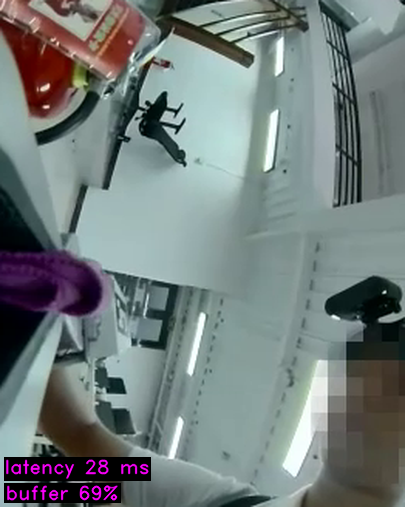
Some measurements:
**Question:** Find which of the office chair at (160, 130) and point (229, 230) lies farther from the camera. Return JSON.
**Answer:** {"answer": "point (229, 230)"}

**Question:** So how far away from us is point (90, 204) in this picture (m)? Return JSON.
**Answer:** {"answer_m": 2.88}

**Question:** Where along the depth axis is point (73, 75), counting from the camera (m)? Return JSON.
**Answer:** {"answer_m": 0.18}

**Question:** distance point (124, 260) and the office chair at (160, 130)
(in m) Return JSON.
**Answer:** {"answer_m": 1.78}

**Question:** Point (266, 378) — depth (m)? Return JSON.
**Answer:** {"answer_m": 2.89}

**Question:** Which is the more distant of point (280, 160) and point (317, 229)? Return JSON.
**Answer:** {"answer": "point (280, 160)"}

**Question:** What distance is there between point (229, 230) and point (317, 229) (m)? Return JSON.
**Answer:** {"answer_m": 1.51}

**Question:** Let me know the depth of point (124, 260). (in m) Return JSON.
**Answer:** {"answer_m": 3.11}

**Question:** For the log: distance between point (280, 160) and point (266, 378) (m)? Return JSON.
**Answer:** {"answer_m": 3.37}

